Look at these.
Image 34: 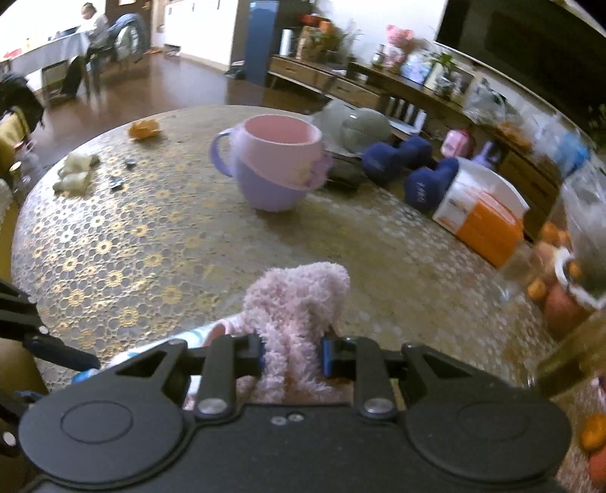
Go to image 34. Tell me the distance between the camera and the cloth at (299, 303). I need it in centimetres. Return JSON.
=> {"estimate_cm": 11.9}
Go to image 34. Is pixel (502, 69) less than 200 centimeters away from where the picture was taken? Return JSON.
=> {"estimate": true}
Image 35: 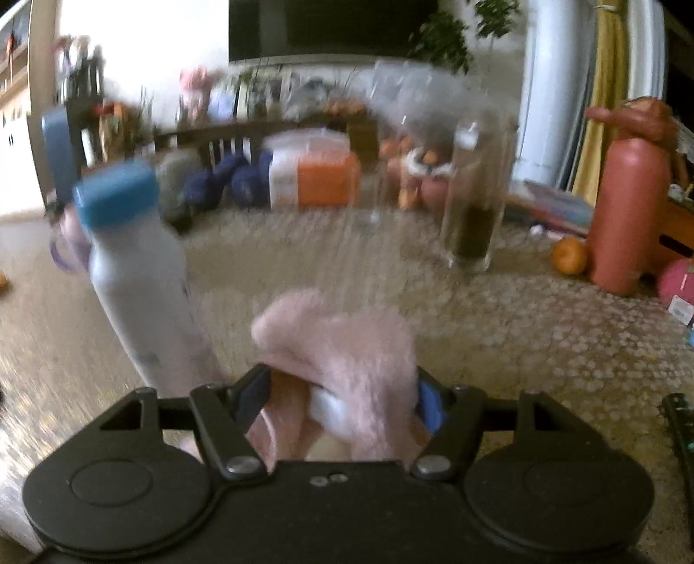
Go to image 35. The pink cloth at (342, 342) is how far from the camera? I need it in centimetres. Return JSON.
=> {"estimate_cm": 11.8}
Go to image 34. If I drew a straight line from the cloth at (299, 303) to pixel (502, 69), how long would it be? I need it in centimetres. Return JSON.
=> {"estimate_cm": 188.5}
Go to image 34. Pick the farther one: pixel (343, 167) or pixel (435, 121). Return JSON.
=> {"estimate": "pixel (435, 121)"}
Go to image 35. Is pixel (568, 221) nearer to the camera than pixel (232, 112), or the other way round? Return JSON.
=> {"estimate": "pixel (568, 221)"}
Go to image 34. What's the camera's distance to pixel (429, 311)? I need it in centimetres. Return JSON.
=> {"estimate_cm": 27.4}
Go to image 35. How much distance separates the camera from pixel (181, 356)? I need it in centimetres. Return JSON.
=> {"estimate_cm": 14.8}
